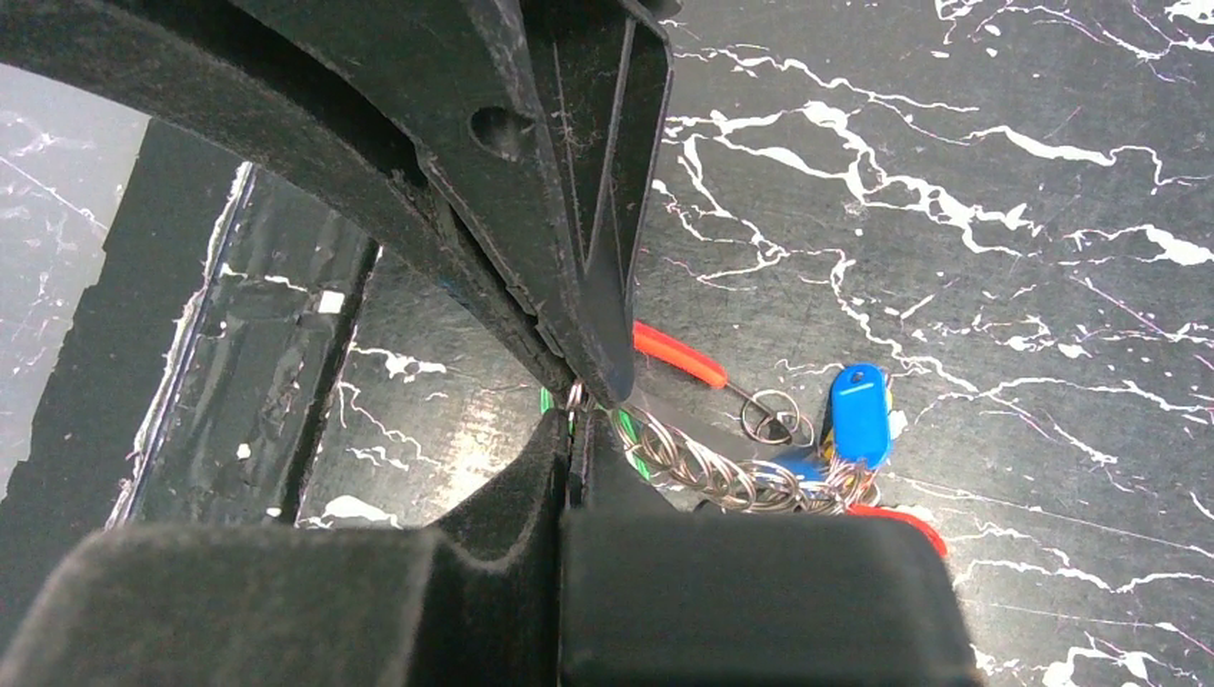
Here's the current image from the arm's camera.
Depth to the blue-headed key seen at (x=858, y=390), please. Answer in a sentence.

As far as I can tell, the blue-headed key seen at (x=858, y=390) is 9.9 in from the camera.

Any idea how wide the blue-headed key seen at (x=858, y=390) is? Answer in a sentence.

The real width of the blue-headed key seen at (x=858, y=390) is roughly 0.8 in.

